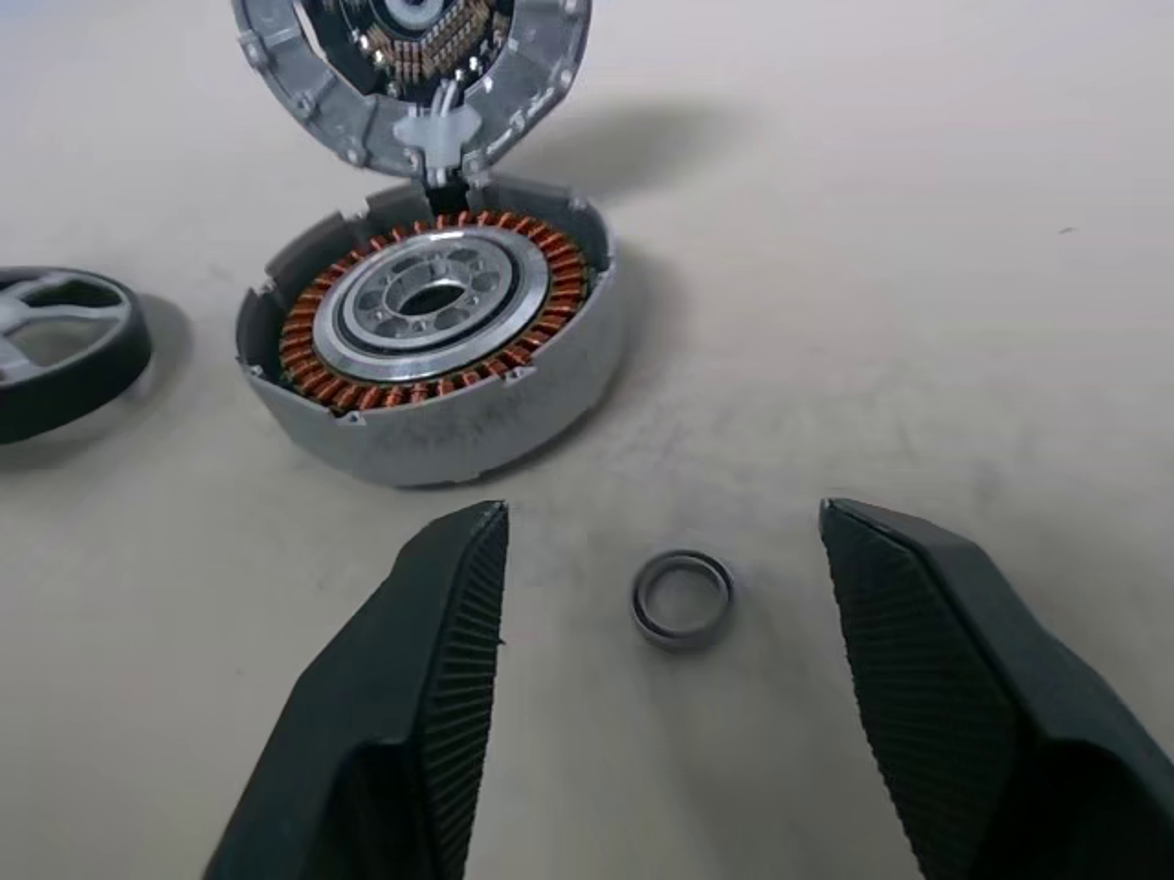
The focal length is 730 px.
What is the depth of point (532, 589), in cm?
14.6
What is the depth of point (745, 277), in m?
0.196
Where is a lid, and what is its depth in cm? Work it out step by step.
Position in the image: (422, 90)
Endpoints: (274, 92), (565, 92)
Apparent span = 565 - 274 = 291 px
True span ~ 7.9 cm
Distance from the camera = focal length * true span / apparent span = 730 * 7.9 / 291 = 19.8 cm
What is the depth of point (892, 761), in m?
0.081
